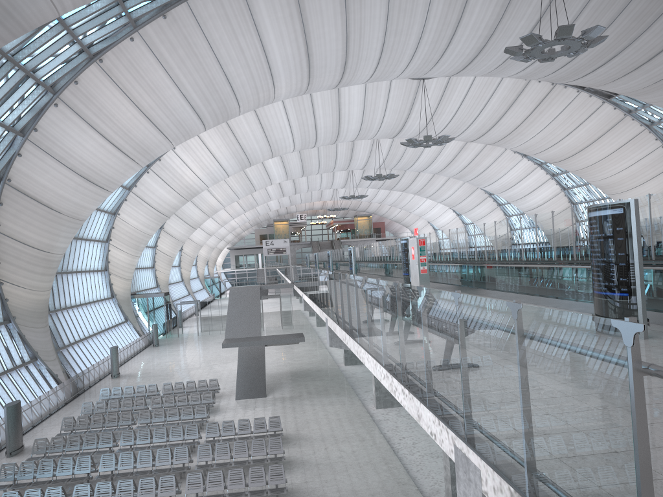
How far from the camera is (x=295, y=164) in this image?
64370 mm

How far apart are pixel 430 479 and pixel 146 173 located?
111ft

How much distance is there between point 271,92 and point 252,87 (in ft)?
6.25

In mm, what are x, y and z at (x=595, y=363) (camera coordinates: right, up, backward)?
(1072, -467, -2332)

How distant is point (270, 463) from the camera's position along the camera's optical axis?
17993mm

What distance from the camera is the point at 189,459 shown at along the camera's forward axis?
17831mm

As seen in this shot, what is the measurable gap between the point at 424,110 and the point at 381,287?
4214cm

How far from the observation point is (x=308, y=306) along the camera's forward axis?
23673 millimetres

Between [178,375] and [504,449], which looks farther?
[178,375]

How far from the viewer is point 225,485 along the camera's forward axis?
610 inches

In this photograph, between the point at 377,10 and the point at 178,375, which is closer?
the point at 377,10

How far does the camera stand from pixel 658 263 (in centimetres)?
1076

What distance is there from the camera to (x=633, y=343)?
6.84ft

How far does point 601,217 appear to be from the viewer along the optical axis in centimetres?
814

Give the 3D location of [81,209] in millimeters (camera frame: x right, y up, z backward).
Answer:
(-12908, 1992, -29693)

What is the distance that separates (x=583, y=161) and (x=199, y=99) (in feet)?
122

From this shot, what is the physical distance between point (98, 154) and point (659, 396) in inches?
1071

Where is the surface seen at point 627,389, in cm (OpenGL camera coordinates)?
(110, -52, -213)

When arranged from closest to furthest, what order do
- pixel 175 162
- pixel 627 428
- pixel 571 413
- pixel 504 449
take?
pixel 627 428 < pixel 571 413 < pixel 504 449 < pixel 175 162

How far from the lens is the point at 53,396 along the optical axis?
1058 inches

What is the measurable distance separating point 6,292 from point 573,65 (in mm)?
32664

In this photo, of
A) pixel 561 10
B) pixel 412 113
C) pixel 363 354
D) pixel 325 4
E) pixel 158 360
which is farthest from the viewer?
pixel 412 113

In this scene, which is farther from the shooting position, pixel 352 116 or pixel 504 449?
pixel 352 116
